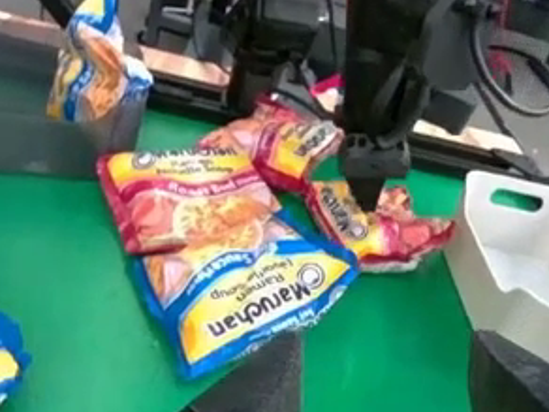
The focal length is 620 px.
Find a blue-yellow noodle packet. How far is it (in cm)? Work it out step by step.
Position in the image: (243, 288)
Opposite edges: (160, 322), (329, 243)
Size in the image = sqrt((329 - 160)^2 + (322 - 243)^2) = 187 px
Actual size ≈ 13.2 cm
Depth = focal length * actual size / size in the image = 620 * 13.2 / 187 = 43.8 cm
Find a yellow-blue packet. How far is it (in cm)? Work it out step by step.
Position in the image: (102, 78)
Opposite edges: (70, 23), (107, 113)
Size in the image = sqrt((107 - 70)^2 + (113 - 23)^2) = 97 px
Actual size ≈ 7.6 cm
Depth = focal length * actual size / size in the image = 620 * 7.6 / 97 = 48.6 cm
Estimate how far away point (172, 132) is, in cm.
64.4
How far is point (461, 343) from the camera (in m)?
0.500
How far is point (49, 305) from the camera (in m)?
0.406
